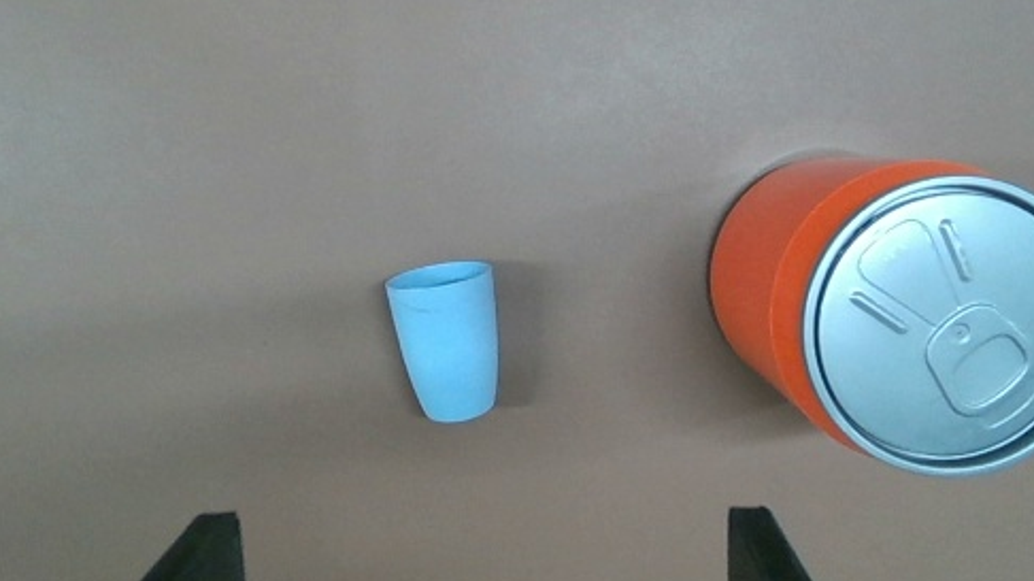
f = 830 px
The physical length of the cup at (443, 313) comes to roughly 12.0cm.
Of the cup at (443, 313) and the grey lid at (954, 305), the lower depth value goes to the grey lid.
A gripper closing on the cup at (443, 313) needs an opening of about 7.1cm.
